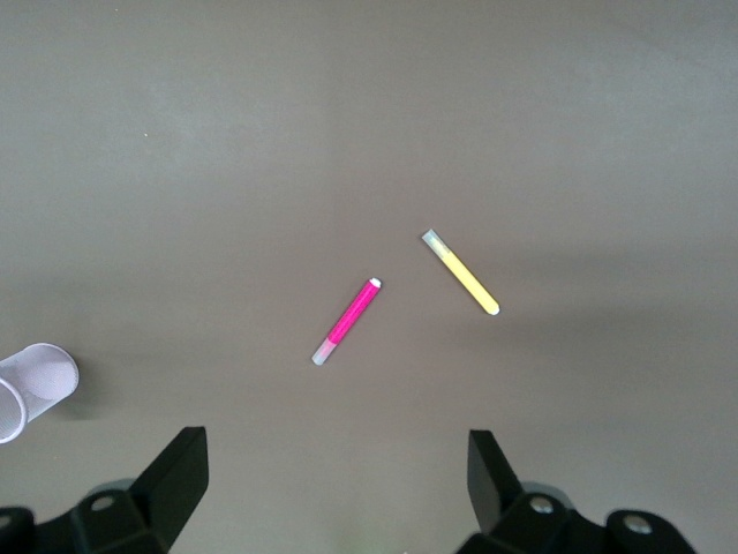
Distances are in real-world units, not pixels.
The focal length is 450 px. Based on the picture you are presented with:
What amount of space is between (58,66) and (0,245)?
9.16 inches

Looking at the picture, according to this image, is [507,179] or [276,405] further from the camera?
[276,405]

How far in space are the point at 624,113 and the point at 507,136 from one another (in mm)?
132

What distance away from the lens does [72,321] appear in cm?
57.5

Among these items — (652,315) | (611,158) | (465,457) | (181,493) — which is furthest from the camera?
(465,457)

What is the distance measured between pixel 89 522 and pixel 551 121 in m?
0.538

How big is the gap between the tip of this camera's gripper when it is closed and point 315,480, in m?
0.511

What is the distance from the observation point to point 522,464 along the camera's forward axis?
60.5cm

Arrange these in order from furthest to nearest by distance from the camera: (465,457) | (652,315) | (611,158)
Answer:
(465,457) > (652,315) > (611,158)

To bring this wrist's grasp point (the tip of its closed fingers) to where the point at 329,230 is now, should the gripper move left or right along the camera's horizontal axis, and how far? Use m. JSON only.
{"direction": "left", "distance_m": 0.041}

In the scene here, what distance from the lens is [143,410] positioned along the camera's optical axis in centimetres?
60.1

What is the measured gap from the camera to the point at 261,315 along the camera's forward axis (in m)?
0.567

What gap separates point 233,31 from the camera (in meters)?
0.492

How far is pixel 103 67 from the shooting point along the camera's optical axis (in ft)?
1.652

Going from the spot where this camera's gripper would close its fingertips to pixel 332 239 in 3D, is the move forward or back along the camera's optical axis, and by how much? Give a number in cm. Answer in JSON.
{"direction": "forward", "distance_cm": 37.9}

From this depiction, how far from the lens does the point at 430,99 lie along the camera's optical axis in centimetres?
50.2

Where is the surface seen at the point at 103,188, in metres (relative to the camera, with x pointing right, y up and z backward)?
(-0.325, 0.109, -0.535)

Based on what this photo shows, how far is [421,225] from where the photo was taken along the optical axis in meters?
0.535

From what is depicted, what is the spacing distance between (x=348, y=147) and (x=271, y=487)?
47.2 centimetres

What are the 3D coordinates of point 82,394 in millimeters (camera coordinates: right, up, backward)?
(-392, -156, -598)

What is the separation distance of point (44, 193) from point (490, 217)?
0.541 metres

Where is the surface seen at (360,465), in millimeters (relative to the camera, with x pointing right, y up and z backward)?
(-16, -257, -612)

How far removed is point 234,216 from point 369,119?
19.7 centimetres

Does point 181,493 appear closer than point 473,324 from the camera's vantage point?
Yes

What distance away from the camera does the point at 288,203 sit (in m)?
0.534

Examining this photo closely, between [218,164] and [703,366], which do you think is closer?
[218,164]

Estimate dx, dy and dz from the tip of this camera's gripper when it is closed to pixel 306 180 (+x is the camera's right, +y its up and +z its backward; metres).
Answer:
(-0.067, 0.176, -0.363)
